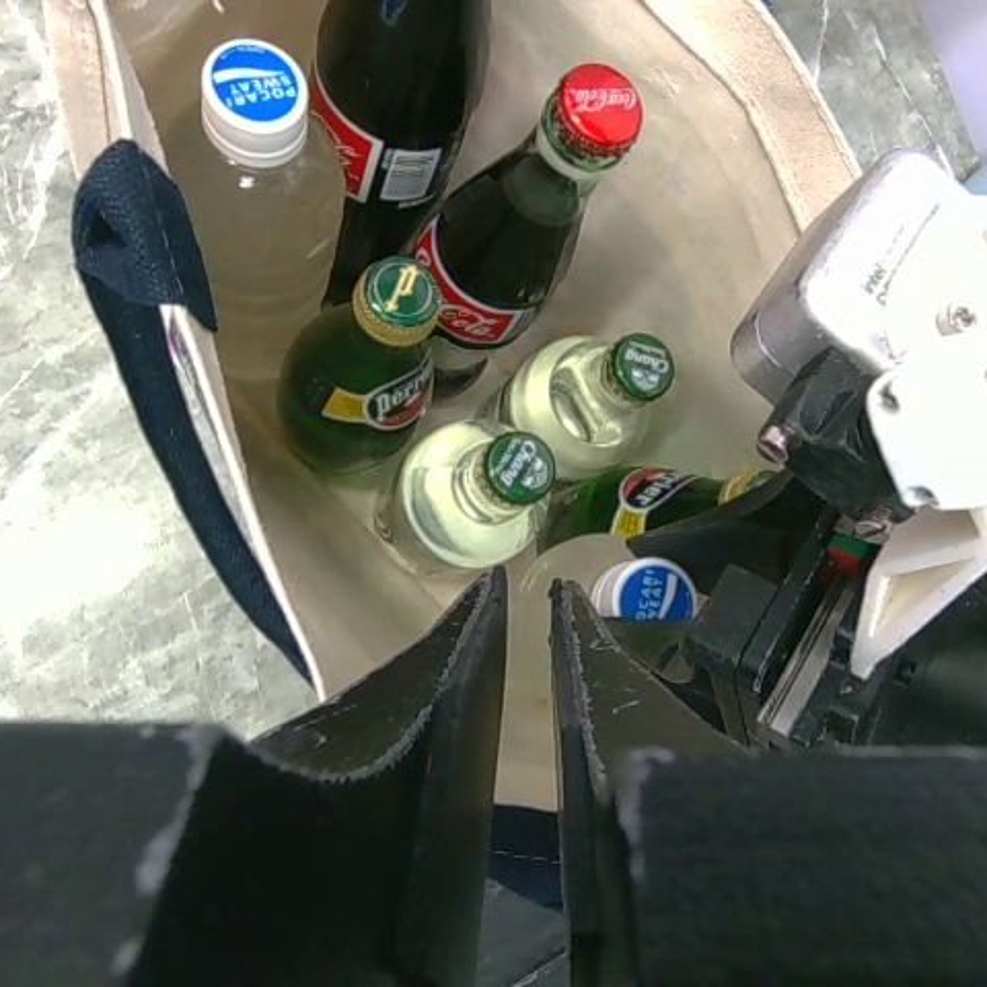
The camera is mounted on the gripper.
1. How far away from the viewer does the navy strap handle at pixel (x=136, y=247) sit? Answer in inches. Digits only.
6.7
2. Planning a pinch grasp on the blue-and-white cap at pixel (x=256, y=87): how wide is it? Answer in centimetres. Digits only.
2.9
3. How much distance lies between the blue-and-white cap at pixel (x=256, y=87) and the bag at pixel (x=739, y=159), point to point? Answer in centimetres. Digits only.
16.1
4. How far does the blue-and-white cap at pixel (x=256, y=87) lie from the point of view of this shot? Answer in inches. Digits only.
9.2
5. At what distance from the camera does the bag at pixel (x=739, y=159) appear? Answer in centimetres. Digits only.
28.5
